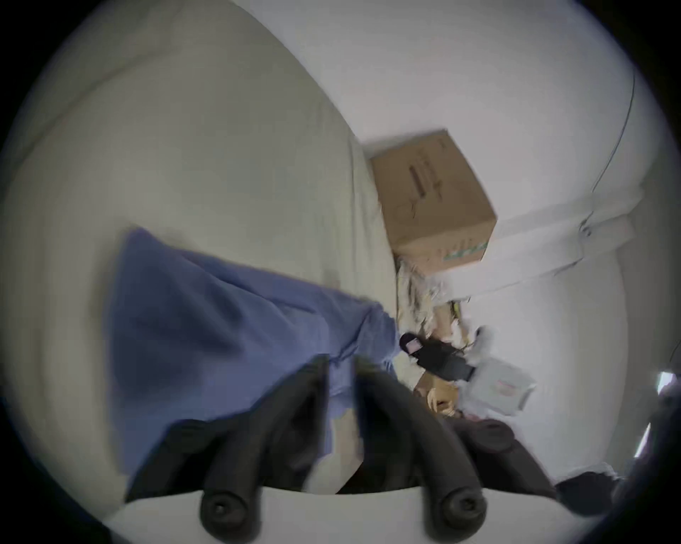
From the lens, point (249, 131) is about 8.0 inches away.
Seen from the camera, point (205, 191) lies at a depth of 5.5 inches.
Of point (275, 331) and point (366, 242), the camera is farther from point (366, 242).
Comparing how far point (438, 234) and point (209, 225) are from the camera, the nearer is point (209, 225).
